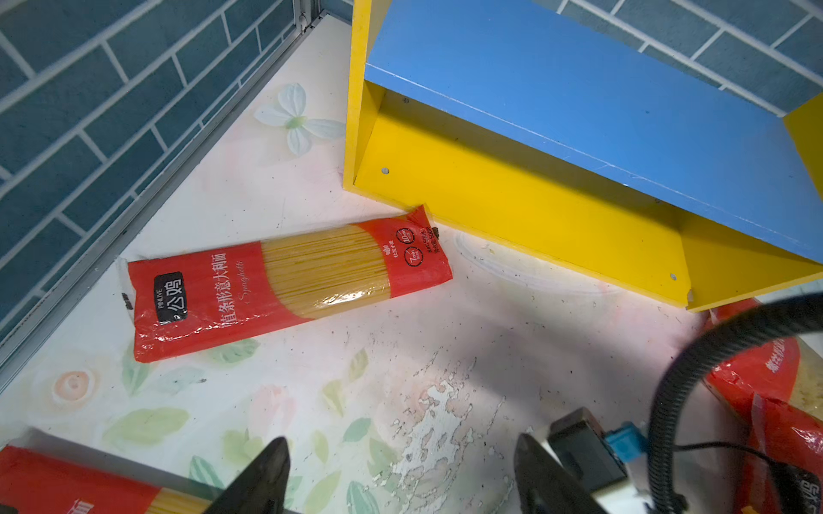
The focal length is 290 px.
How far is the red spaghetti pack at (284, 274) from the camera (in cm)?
26.7
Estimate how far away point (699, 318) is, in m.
0.408
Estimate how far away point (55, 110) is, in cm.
25.5
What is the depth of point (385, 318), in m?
0.306
